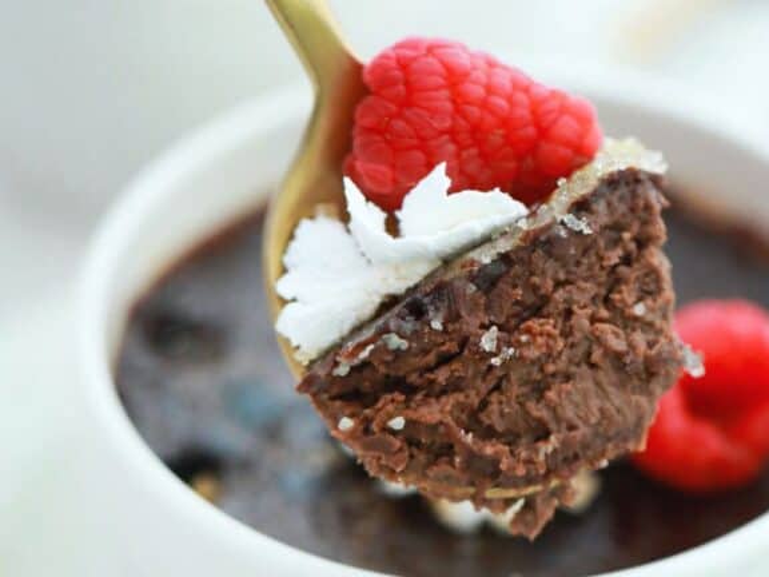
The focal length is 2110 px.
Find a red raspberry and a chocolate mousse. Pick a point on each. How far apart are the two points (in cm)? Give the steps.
Red raspberry: pixel (462, 126), depth ~ 19.8 cm
Chocolate mousse: pixel (516, 355), depth ~ 19.4 cm
Difference in the image plane ~ 2.2 cm
Depth difference = 19.8 - 19.4 = 0.4 cm
Total distance = sqrt(difference in the image plane**2 + depth difference**2) = sqrt(2.2**2 + 0.4**2) = 2.2 cm
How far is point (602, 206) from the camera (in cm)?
19.4
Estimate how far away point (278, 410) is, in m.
0.240
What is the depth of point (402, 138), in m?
0.198
